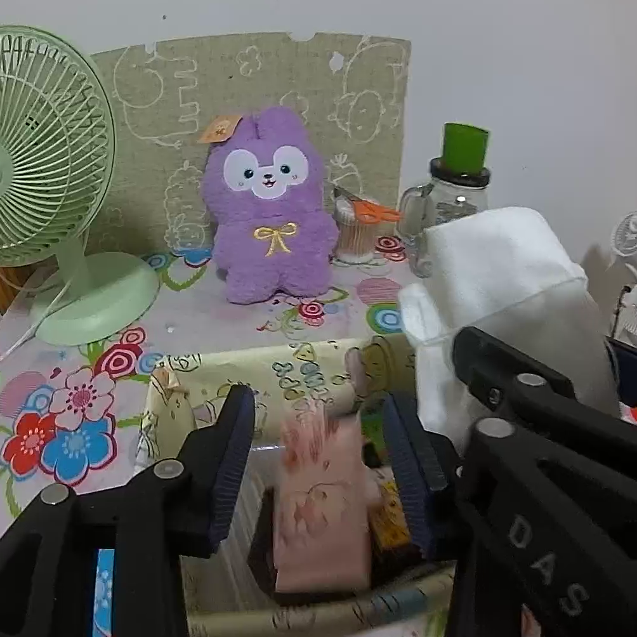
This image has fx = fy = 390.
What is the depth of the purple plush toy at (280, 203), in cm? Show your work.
Real size ≈ 12.2 cm
Edge pixels: (213, 215), (322, 196)
Size in pixels = √((322 − 213)² + (215 − 196)²) = 111 px
Distance = focal length × real size ÷ size in pixels = 390 × 12.2 ÷ 111 = 42.9 cm
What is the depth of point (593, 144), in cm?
52.9
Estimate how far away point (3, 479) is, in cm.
22.0
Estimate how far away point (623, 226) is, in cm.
52.6
